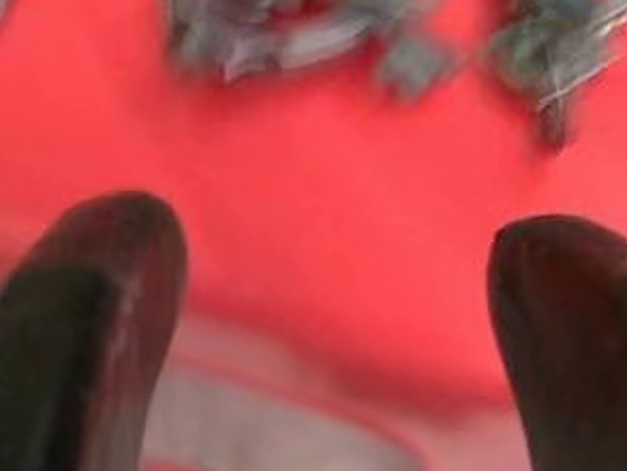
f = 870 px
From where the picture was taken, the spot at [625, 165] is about 18 centimeters away.
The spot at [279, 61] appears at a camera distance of 18 centimeters.
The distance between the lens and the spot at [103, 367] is 7 centimeters.
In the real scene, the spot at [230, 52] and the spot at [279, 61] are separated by 1 centimeter, point to point.
